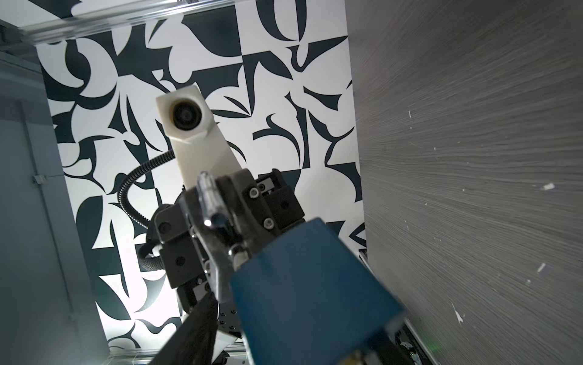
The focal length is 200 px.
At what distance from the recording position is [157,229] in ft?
0.441

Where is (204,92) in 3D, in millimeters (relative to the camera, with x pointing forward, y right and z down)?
(615, -223, -261)

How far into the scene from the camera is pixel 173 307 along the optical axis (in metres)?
0.700

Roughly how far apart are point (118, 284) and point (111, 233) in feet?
0.562

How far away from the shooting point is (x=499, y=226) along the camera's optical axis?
0.178 metres

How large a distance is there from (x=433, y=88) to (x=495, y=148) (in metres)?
0.099

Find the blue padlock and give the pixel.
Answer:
(315, 284)

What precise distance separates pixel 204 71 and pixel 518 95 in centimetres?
65.6

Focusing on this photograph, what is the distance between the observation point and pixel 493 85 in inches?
6.66

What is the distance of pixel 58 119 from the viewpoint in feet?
2.140

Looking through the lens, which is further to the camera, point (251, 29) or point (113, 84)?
point (113, 84)

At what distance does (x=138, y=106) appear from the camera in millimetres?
630

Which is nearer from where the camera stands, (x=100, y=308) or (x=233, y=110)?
(x=233, y=110)

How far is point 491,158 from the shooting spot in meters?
0.178

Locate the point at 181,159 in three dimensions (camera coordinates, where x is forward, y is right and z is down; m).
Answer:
(0.151, -0.072, -0.017)

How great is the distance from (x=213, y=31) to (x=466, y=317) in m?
0.778

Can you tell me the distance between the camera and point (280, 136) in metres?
0.617

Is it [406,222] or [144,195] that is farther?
[144,195]
